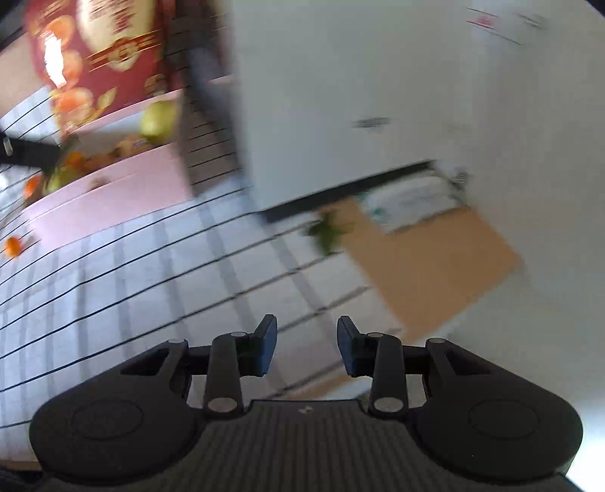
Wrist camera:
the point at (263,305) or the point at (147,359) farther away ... point at (263,305)
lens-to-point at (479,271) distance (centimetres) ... 20.8
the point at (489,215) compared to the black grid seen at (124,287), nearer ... black grid seen at (124,287)
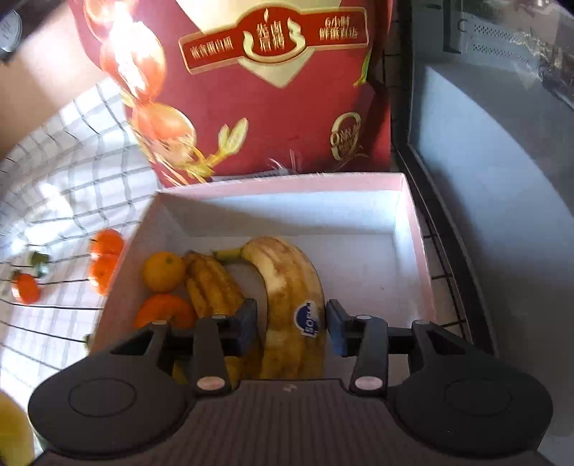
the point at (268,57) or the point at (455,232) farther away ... point at (455,232)
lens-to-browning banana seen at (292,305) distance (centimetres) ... 15.4
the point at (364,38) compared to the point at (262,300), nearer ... point at (364,38)
